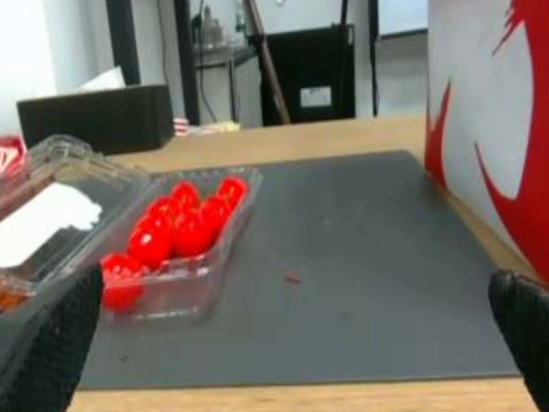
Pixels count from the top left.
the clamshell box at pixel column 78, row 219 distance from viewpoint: 38 cm.
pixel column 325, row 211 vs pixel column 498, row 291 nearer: Pixel column 498, row 291.
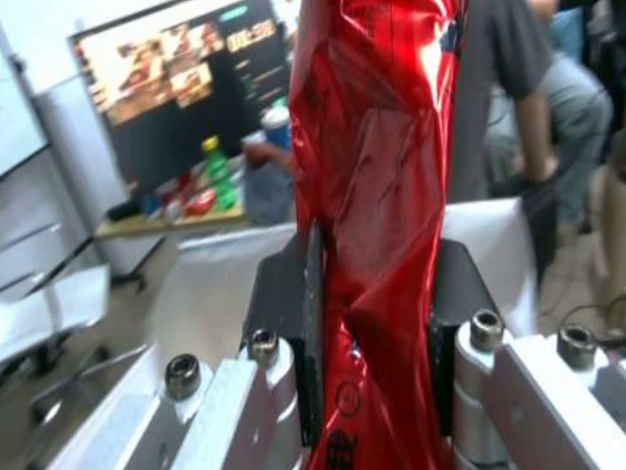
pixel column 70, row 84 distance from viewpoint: 258 cm.
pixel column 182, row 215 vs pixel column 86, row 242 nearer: Pixel column 182, row 215.
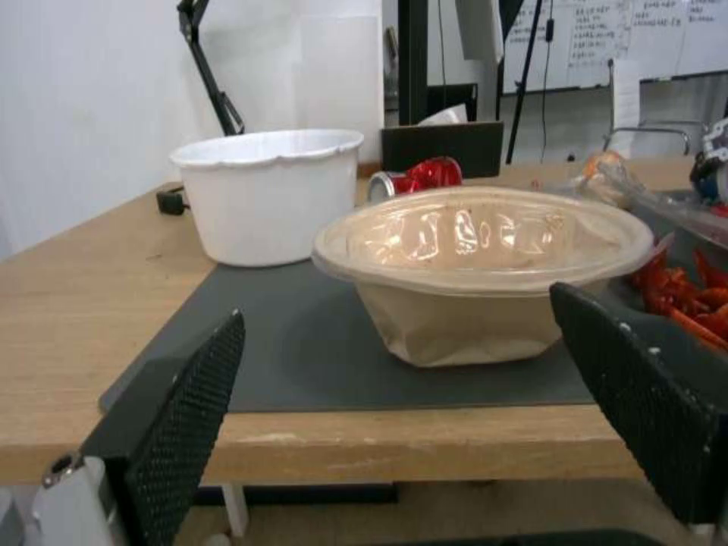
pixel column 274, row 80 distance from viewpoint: 76 cm.
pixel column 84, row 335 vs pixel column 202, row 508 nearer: Pixel column 84, row 335.
